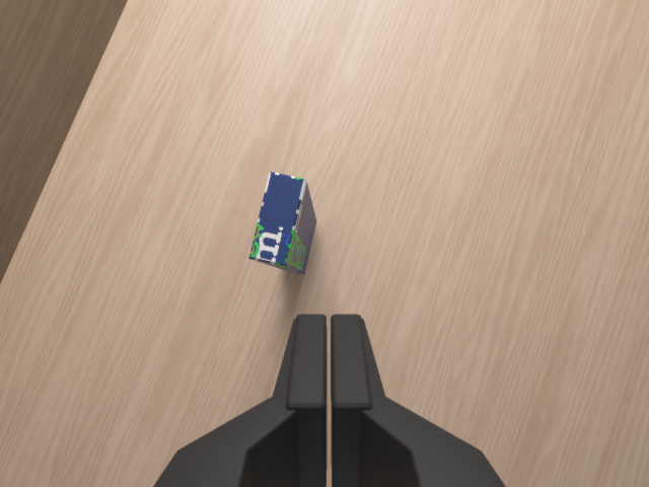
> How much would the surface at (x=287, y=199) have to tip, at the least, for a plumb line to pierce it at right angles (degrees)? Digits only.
0
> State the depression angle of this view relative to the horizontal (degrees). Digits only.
84
